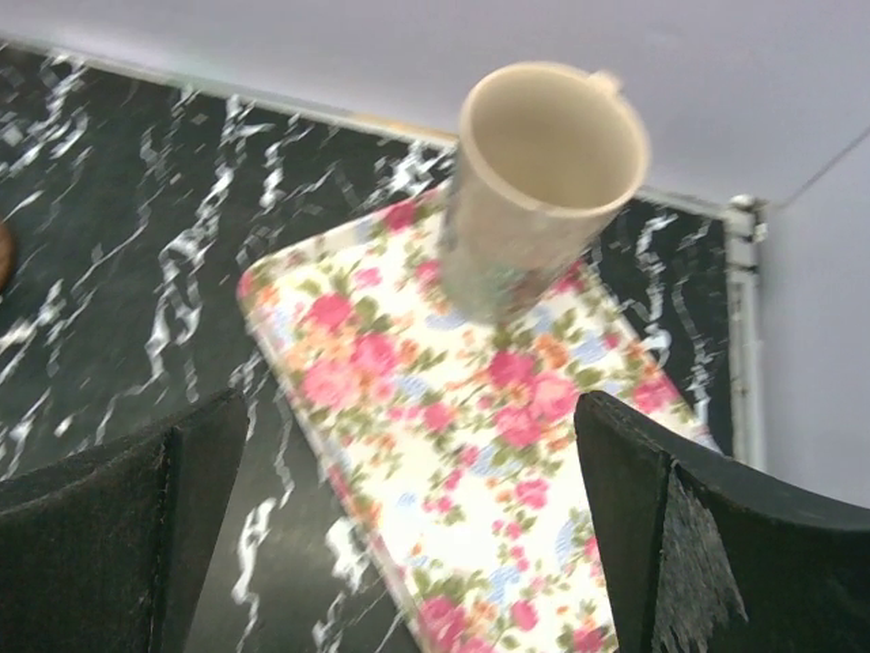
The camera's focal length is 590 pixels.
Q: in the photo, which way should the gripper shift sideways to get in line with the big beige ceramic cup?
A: right
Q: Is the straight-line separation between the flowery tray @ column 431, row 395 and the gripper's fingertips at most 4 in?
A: no
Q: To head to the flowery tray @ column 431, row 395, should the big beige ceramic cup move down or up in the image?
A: down
